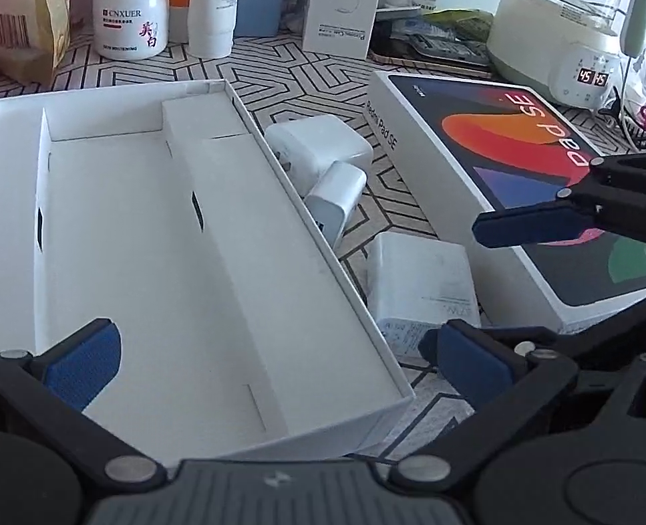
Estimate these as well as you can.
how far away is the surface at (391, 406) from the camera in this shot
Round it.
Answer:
17 cm
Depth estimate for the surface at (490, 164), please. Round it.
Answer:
31 cm
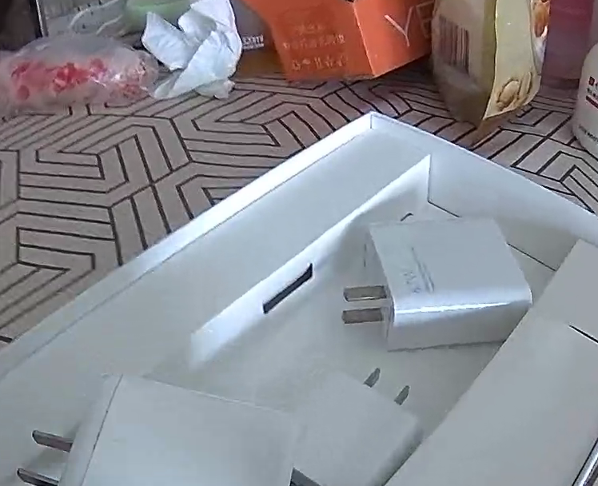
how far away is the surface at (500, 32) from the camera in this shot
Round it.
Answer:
31 cm
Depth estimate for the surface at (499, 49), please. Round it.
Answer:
32 cm
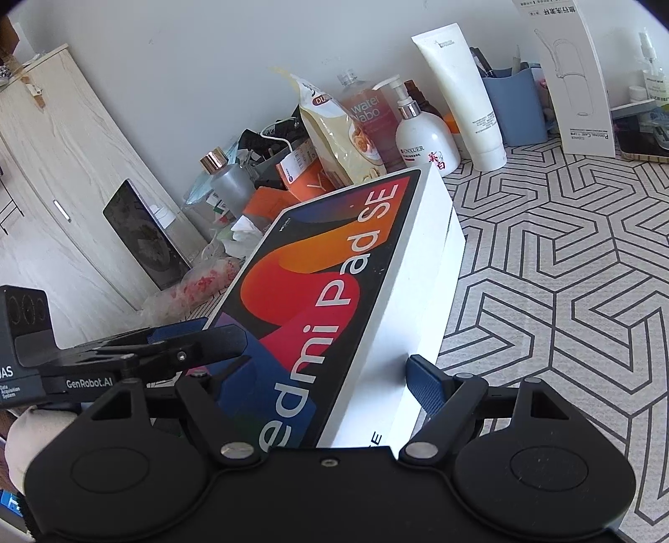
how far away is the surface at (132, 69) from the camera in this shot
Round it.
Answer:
60 cm
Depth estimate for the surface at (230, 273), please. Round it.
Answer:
48 cm
